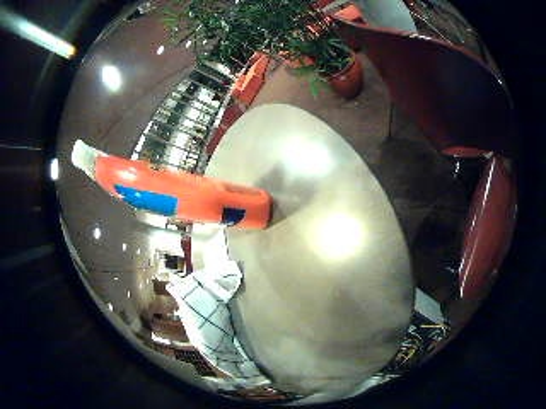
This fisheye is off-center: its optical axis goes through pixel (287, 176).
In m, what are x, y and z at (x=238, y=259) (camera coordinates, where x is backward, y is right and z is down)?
(-0.181, -0.092, 0.151)

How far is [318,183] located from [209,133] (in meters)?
5.770

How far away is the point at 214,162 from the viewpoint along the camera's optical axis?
503 mm

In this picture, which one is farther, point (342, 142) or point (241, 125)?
point (241, 125)

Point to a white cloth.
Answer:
(214, 293)

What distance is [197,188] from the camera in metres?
0.094

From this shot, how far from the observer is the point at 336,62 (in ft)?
2.567

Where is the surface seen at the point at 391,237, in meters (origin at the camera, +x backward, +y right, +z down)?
(-0.064, 0.066, 0.044)

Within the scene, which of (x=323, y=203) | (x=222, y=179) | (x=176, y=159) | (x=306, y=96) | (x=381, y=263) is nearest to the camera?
(x=381, y=263)

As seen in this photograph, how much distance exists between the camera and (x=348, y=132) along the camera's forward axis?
105.1 cm

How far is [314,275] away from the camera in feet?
0.300

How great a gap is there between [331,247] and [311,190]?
0.055m

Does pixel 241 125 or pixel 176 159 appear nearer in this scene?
pixel 241 125

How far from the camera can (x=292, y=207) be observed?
132 millimetres

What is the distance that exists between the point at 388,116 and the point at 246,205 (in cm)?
118.7

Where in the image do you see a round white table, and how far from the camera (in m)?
(342,239), 0.088 m

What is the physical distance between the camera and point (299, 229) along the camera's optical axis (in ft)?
0.387

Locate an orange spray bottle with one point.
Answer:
(180, 188)

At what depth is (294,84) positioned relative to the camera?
206.6 centimetres

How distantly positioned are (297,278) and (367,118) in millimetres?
1211
